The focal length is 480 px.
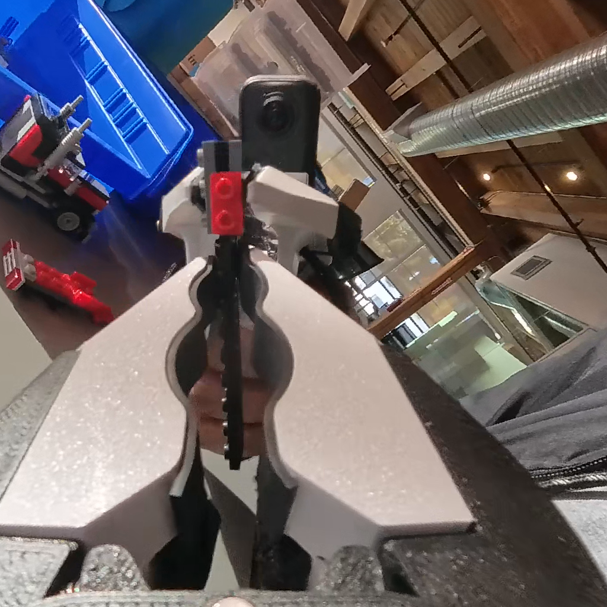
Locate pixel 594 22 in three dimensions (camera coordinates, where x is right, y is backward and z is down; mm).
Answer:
(1921, -3612, -1906)

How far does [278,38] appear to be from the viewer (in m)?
1.762

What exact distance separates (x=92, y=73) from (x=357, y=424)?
493 mm

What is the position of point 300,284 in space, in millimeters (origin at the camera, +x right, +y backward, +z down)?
(-2, -117, -5)

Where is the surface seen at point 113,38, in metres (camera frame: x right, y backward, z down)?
(-0.192, -0.454, -0.263)

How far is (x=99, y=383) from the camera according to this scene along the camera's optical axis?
0.082m

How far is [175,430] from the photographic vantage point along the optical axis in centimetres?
7.5

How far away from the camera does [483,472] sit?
0.249ft

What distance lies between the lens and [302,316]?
10.6cm

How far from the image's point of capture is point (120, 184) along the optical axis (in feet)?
1.271

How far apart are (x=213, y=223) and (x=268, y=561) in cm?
19.6

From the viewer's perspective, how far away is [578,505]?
0.735ft

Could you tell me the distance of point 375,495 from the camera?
0.070 metres

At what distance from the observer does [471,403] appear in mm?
406
